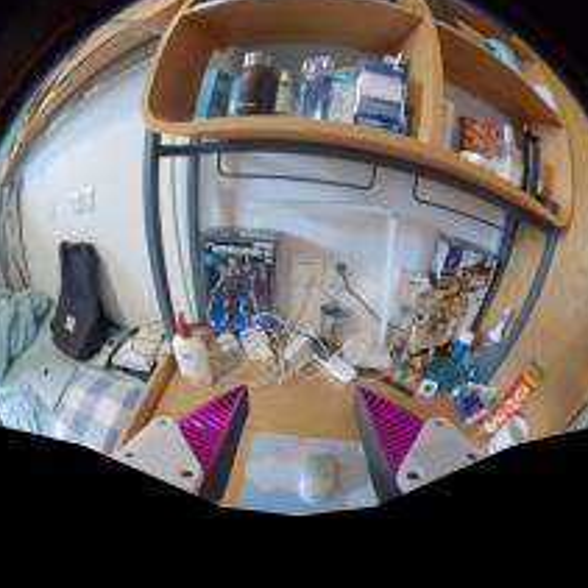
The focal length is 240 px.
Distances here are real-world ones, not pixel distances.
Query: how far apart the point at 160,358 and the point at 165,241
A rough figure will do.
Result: 37 cm.
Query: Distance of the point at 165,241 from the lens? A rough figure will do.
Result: 66 cm.
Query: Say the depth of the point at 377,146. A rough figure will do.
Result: 29 cm.
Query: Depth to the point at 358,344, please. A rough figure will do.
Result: 69 cm.
